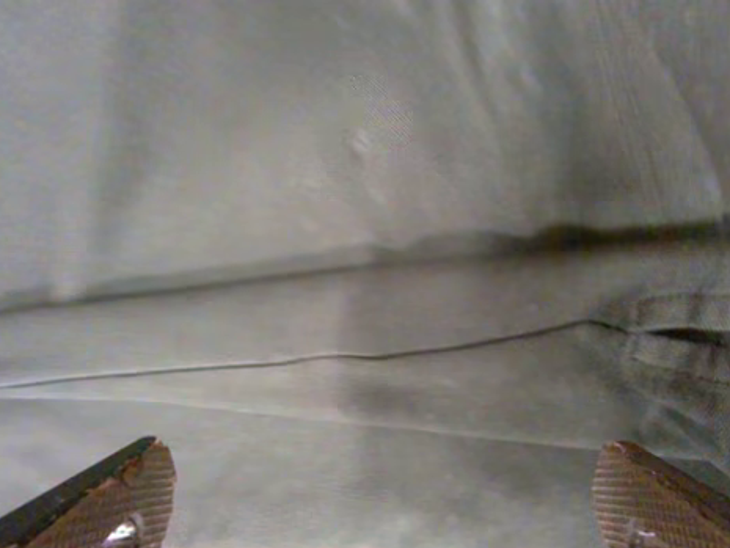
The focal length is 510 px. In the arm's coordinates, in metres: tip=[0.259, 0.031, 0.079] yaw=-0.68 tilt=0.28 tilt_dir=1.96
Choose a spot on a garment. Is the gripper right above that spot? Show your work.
Garment: at (385, 245)
Going straight down, the gripper lands at: (446, 308)
Offset right in the image ~ -0.022 m
Offset up in the image ~ 0.021 m
Image right, in the arm's axes = (cos(yaw), sin(yaw)) = (cos(-0.68), sin(-0.68)) = (0.778, -0.629)
Image up, in the arm's axes = (-sin(yaw), cos(yaw)) = (0.629, 0.778)
Move = offset right * image right + offset up * image up = -0.022 * (0.778, -0.629) + 0.021 * (0.629, 0.778) = (-0.004, 0.030) m
Goal = tip + move = (0.259, 0.031) + (-0.004, 0.030) = (0.255, 0.061) m
Length of the move = sqrt((-0.004)**2 + 0.030**2) = 0.030 m
Lined up (within 0.02 m)? 0.030 >= 0.02, so no
